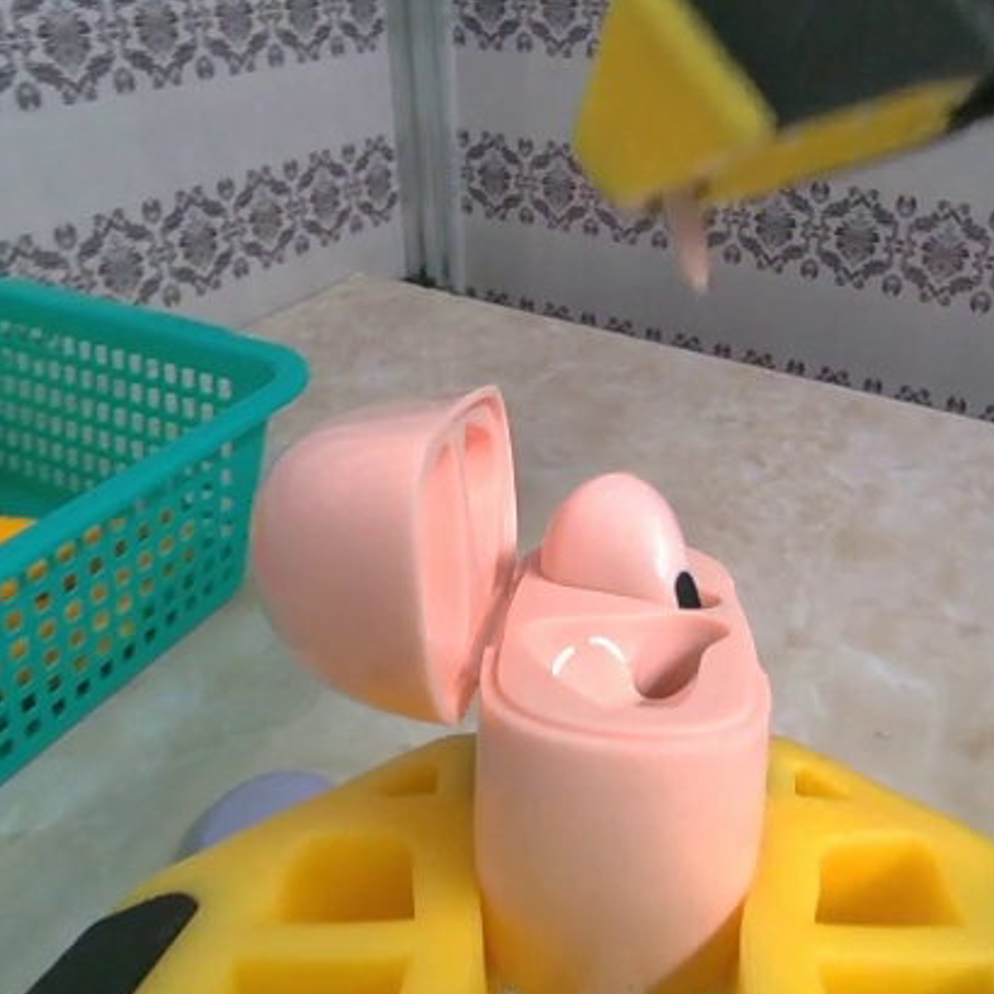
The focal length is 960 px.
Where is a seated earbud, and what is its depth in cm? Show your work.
Pixel: (612, 539)
Edges: (550, 520), (686, 547)
Size in pixels = √((686 - 550)² + (547 - 520)²) = 139 px
Physical size ≈ 1.2 cm
Depth = focal length · physical size / size in pixels = 960 · 1.2 / 139 = 8.3 cm
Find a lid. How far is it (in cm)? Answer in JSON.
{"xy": [386, 515], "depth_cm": 6.1}
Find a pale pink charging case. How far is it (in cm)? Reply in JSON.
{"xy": [624, 738], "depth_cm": 5.7}
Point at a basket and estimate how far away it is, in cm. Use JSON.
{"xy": [122, 415], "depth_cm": 44.3}
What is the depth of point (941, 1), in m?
0.129
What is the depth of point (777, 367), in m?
0.728
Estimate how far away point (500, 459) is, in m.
0.089
